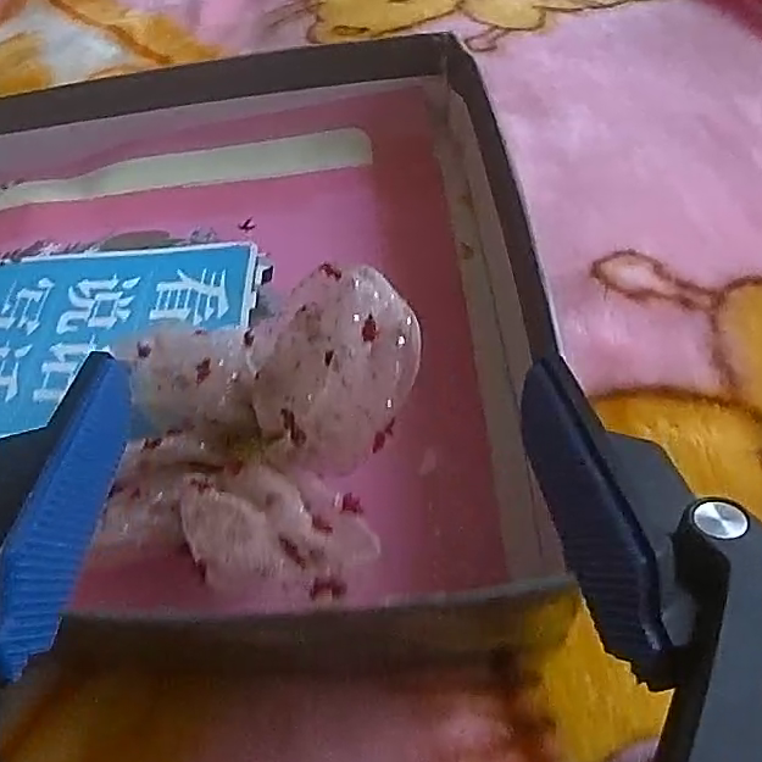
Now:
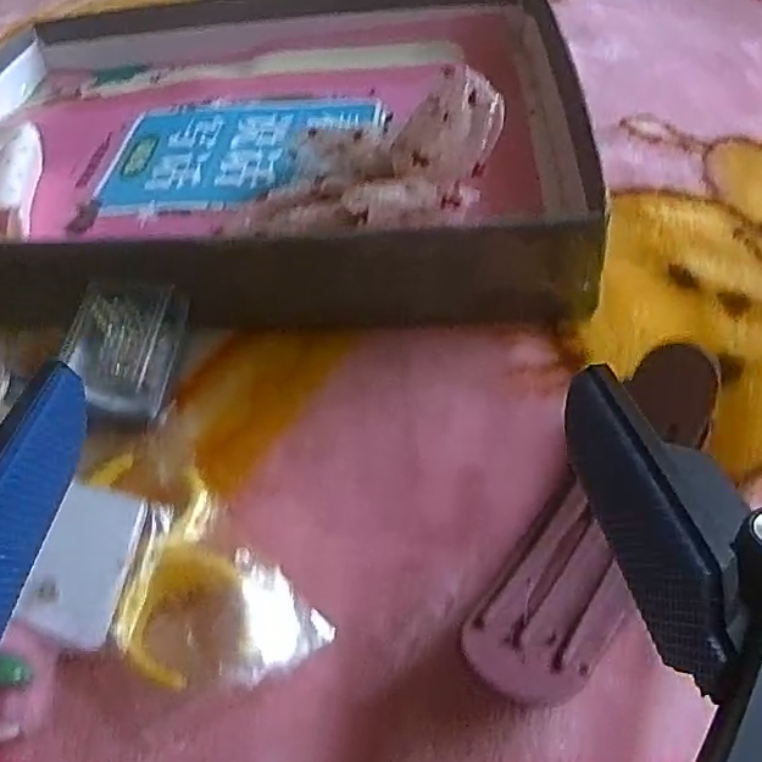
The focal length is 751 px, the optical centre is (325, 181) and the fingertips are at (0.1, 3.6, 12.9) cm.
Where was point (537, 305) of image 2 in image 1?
[478, 657]
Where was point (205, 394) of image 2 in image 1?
[29, 758]
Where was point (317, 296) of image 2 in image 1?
[165, 648]
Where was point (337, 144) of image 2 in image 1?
[178, 376]
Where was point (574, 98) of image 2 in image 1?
[521, 240]
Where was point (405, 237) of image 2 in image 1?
[274, 621]
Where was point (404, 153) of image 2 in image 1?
[271, 402]
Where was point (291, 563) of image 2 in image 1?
out of view
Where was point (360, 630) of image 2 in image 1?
out of view
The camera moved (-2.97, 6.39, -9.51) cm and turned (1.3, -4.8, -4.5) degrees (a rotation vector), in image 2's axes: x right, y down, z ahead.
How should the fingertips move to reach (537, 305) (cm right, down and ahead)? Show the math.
Match in image 1: (478, 657)
Lens distortion: too large to triangulate
Estimated depth ~ 21.8 cm
Right of the camera ~ 6.4 cm
Down from the camera ~ 3.7 cm
Offset = (right, down, depth) - fingertips = (6.4, 3.7, 21.8) - (0.1, 3.6, 12.9) = (6.3, 0.1, 8.9) cm
Would the fingertips close on that exact spot? no
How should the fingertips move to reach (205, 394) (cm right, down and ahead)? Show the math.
Match in image 1: (29, 758)
Lens distortion: too large to triangulate
Estimated depth ~ 21.9 cm
Right of the camera ~ -3.6 cm
Down from the camera ~ 6.5 cm
Offset = (right, down, depth) - fingertips = (-3.6, 6.5, 21.9) - (0.1, 3.6, 12.9) = (-3.7, 2.9, 9.0) cm
Would the fingertips close on that exact spot? no
